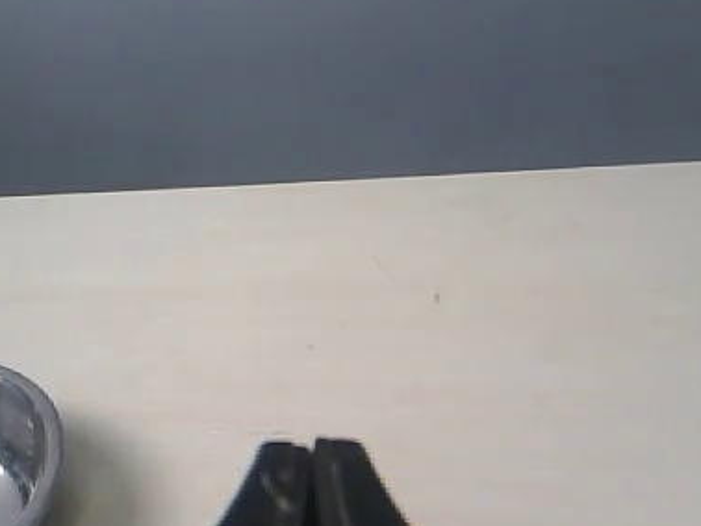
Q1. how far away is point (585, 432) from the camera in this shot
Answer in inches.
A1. 15.1 in

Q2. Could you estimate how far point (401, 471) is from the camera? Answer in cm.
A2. 37.4 cm

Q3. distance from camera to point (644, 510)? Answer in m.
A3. 0.346 m

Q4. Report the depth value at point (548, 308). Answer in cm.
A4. 47.0 cm

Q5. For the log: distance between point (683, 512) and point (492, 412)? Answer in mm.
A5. 89 mm

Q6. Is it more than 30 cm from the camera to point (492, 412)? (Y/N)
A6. Y

